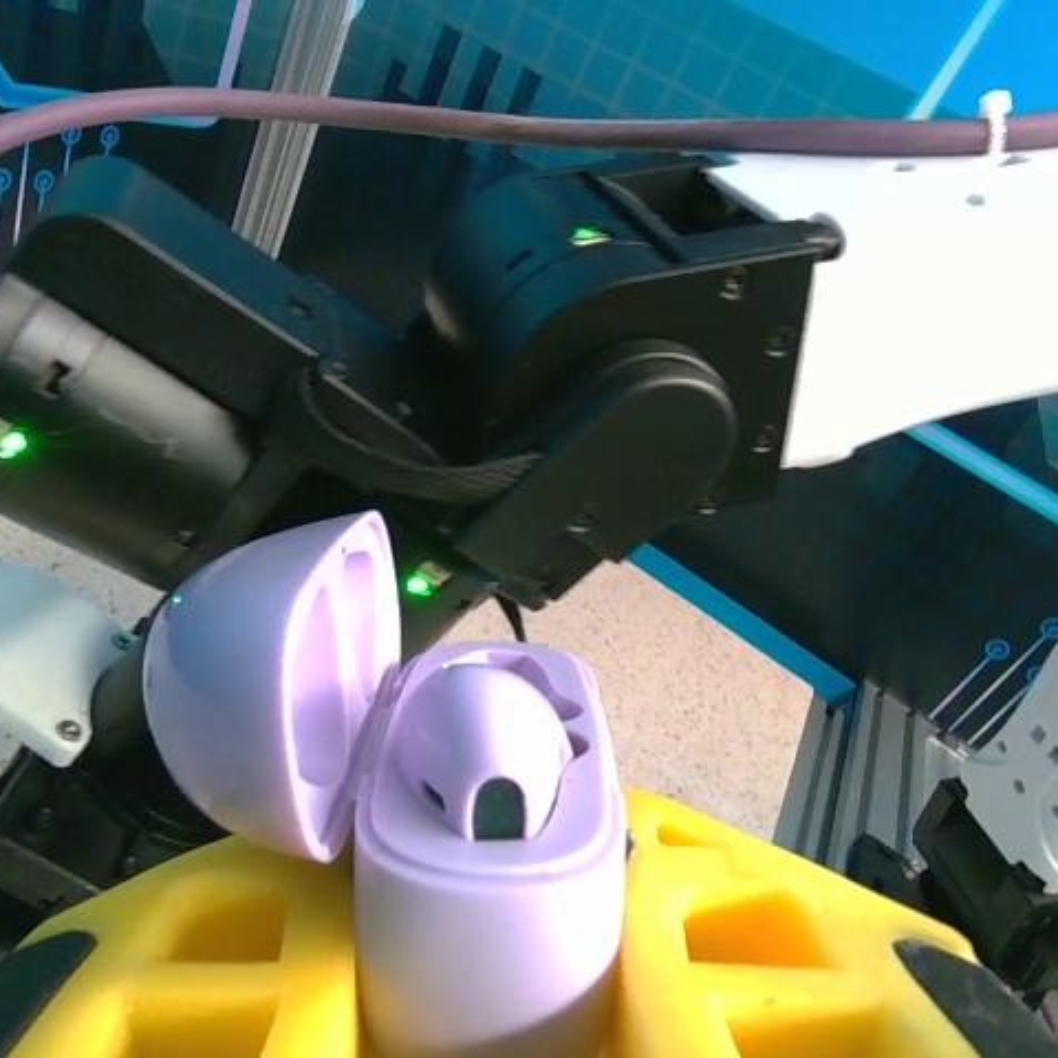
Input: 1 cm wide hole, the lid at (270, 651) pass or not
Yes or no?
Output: No
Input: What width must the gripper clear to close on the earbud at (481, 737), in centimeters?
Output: 1.3 cm wide.
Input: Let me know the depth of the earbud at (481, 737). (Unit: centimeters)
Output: 6.0 cm, roughly.
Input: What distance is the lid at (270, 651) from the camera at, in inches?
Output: Estimated at 2.4 in.
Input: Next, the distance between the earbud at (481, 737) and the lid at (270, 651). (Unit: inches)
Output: Straight line: 0.6 in.
